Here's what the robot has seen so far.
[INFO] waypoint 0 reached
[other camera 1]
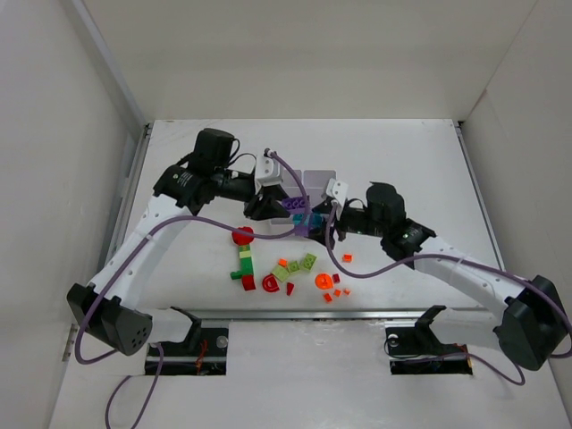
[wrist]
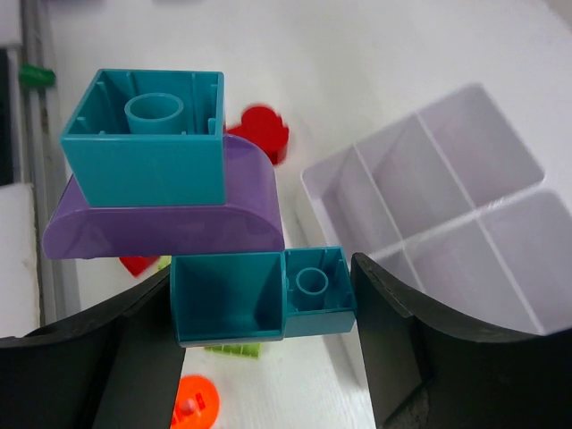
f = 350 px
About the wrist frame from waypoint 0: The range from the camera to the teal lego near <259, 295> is 0.111 meters.
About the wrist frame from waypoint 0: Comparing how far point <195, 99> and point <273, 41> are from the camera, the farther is point <273, 41>.
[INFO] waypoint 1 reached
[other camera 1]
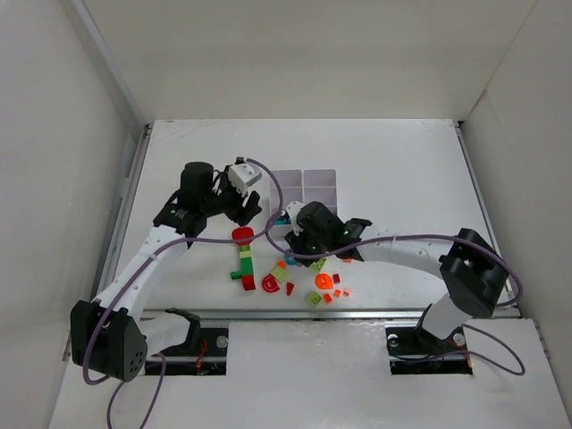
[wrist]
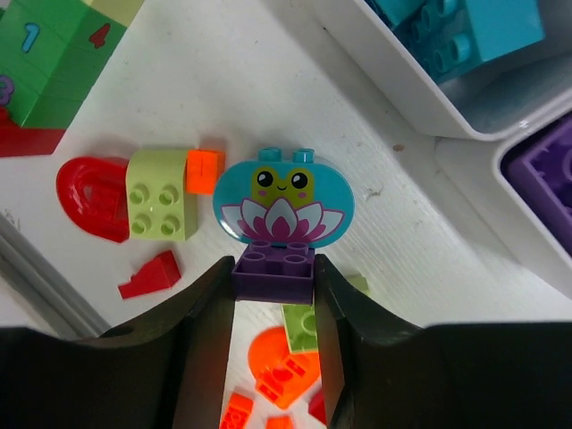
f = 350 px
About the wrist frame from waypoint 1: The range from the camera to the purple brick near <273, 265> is 0.140 meters.
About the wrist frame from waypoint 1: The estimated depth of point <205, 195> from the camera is 0.201 meters.
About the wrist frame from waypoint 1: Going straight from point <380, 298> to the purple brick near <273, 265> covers 0.092 meters.
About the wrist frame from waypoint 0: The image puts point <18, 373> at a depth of 0.050 meters.
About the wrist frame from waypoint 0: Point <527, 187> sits 0.254 meters from the camera.
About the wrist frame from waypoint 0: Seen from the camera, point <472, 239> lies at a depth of 0.257 meters.
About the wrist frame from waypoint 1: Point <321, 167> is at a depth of 0.152 meters.
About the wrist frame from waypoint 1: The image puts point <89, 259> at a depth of 0.220 meters.
